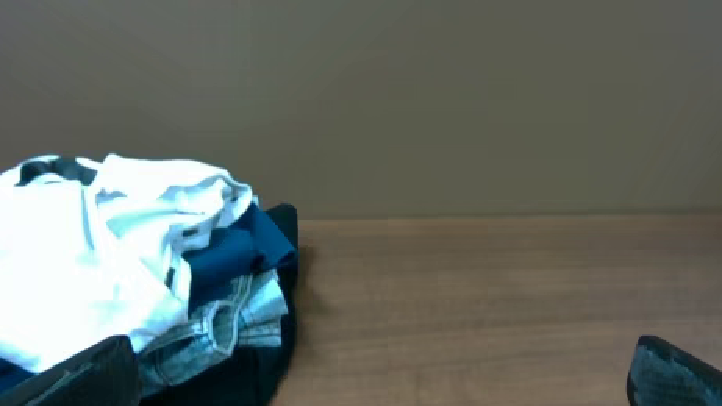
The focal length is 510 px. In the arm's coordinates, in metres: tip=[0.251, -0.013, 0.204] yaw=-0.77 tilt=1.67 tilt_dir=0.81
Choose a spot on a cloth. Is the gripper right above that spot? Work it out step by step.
Cloth: at (52, 249)
Where the gripper would land: below the picture
Error right in the picture ~ -0.188 m
Error up in the picture ~ 0.177 m
Picture right, in the arm's axes = (cos(yaw), sin(yaw)) = (cos(-0.77), sin(-0.77)) = (0.718, -0.696)
Picture up, in the arm's axes = (-sin(yaw), cos(yaw)) = (0.696, 0.718)
Move = error right * picture right + error up * picture up = -0.188 * (0.718, -0.696) + 0.177 * (0.696, 0.718) = (-0.012, 0.258) m
Target = tip + move = (0.251, -0.013) + (-0.012, 0.258) = (0.239, 0.245) m
Distance to move = sqrt((-0.012)**2 + 0.258**2) = 0.258 m
Lined up (within 0.02 m)? 0.258 >= 0.02, so no
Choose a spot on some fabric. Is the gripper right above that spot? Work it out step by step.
Fabric: at (228, 392)
Where the gripper would land: below the picture
Error right in the picture ~ -0.099 m
Error up in the picture ~ 0.192 m
Picture right, in the arm's axes = (cos(yaw), sin(yaw)) = (cos(-0.77), sin(-0.77)) = (0.718, -0.696)
Picture up, in the arm's axes = (-sin(yaw), cos(yaw)) = (0.696, 0.718)
Move = error right * picture right + error up * picture up = -0.099 * (0.718, -0.696) + 0.192 * (0.696, 0.718) = (0.063, 0.207) m
Target = tip + move = (0.251, -0.013) + (0.063, 0.207) = (0.314, 0.194) m
Distance to move = sqrt(0.063**2 + 0.207**2) = 0.216 m
Lined up (within 0.02 m)? 0.216 >= 0.02, so no
